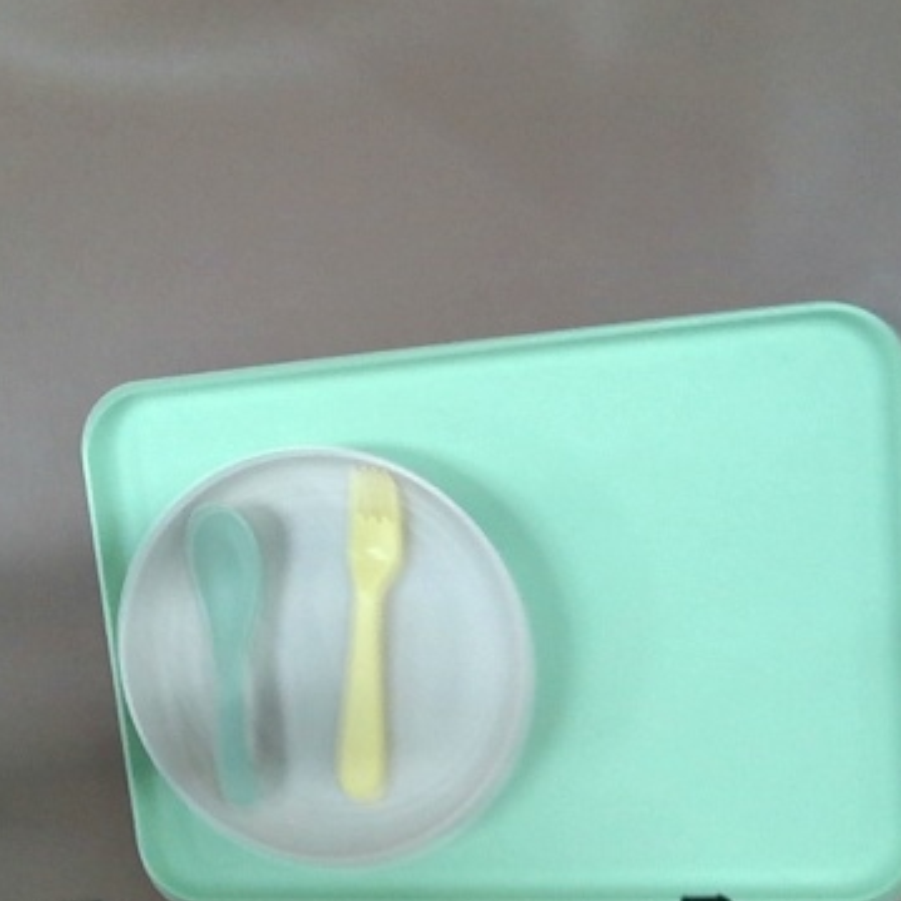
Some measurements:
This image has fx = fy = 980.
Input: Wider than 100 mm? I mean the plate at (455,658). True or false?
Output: True
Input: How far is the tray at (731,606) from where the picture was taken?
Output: 429 mm
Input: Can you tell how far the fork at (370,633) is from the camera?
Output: 459 mm
